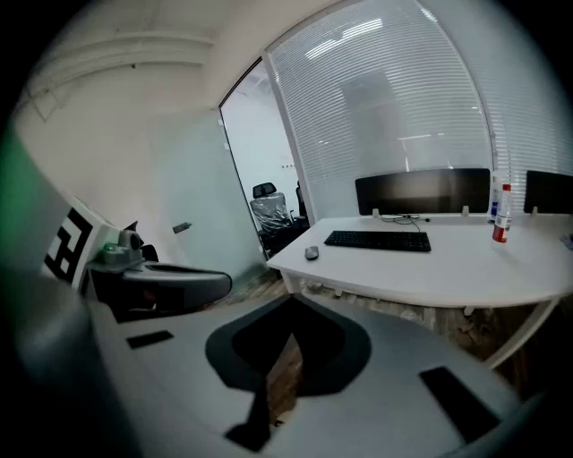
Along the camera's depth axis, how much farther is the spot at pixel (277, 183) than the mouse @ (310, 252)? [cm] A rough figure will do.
187
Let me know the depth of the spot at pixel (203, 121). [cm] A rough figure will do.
122
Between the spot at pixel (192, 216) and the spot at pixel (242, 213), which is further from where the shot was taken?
spot at pixel (242, 213)
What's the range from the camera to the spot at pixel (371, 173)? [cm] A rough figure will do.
72
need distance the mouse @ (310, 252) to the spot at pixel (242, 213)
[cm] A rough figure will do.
134
